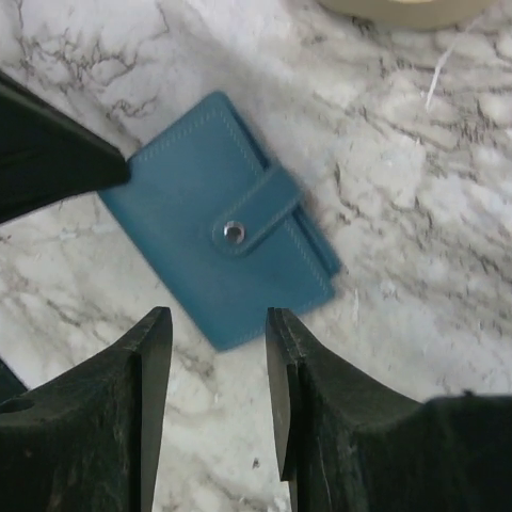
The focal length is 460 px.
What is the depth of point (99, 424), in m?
0.070
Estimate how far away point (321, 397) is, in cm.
7.5
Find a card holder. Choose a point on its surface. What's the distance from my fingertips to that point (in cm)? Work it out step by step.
Where the fingertips would meet: at (220, 316), depth ≈ 14.9 cm
Card holder: at (213, 219), depth ≈ 20.4 cm
Forward = object depth - fingertip depth = 20.4 - 14.9 = 5.5 cm
Right of the fingertips ≈ -0.5 cm
Down from the fingertips ≈ -3.6 cm
Straight-line distance = √(forward² + right² + down²) = √(5.5² + (-0.5)² + (-3.6)²) = 6.6 cm
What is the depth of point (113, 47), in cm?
26.1
